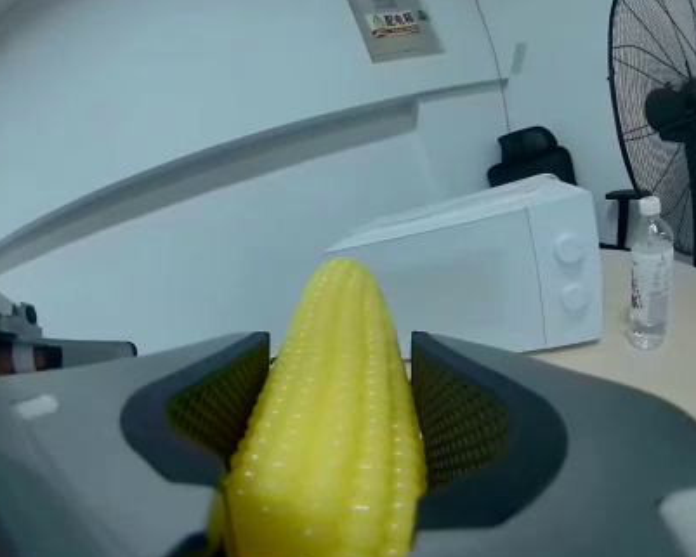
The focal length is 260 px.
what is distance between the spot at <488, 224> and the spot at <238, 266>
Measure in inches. 45.7 in
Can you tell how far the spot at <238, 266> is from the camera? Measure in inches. 48.9 in
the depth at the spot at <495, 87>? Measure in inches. 44.4 in
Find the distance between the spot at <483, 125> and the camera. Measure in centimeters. 117.9 cm
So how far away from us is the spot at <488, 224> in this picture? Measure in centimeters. 34.8 cm
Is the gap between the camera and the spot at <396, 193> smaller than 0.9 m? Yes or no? No
